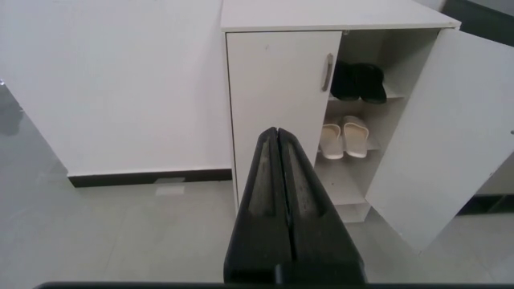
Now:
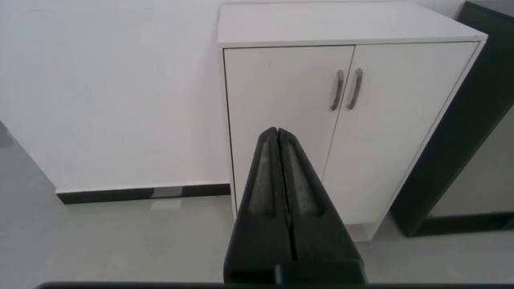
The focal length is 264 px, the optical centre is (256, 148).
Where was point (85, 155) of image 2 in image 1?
[96, 139]
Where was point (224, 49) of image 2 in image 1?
[226, 33]
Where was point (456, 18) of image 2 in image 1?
[440, 8]
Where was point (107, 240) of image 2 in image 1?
[115, 220]
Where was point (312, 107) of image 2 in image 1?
[305, 88]
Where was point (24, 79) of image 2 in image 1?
[43, 66]
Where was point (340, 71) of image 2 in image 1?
[330, 55]
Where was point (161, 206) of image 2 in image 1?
[166, 190]
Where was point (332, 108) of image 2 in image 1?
[323, 89]
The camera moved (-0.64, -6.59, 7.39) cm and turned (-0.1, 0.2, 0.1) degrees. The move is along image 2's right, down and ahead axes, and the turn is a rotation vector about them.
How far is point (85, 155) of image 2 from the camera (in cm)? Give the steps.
Match in image 1: (96, 139)
Lens distortion: small
Without the rotation = (96, 139) rotated by (0.1, -0.2, -0.1) degrees = (95, 139)
Shift in y = 139 - 155 = -16 px
Pixels from centre = 139 - 148 = -9 px
Depth = (focal length * move down - pixels from centre * move ahead) / shift = (264 * (-6.59) - (-9) * 7.39) / (-16) = (-1739.76 - (-66.51)) / (-16) = -1673.25 / (-16) = 104.6 cm
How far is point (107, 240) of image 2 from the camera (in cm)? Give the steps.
Match in image 1: (115, 220)
Lens distortion: small
Without the rotation = (115, 220) rotated by (0.1, -0.2, -0.1) degrees = (114, 220)
Shift in y = 220 - 240 = -20 px
Pixels from centre = 220 - 148 = 72 px
Depth = (focal length * move down - pixels from centre * move ahead) / shift = (264 * (-6.59) - 72 * 7.39) / (-20) = (-1739.76 - 532.08) / (-20) = -2271.84 / (-20) = 113.6 cm
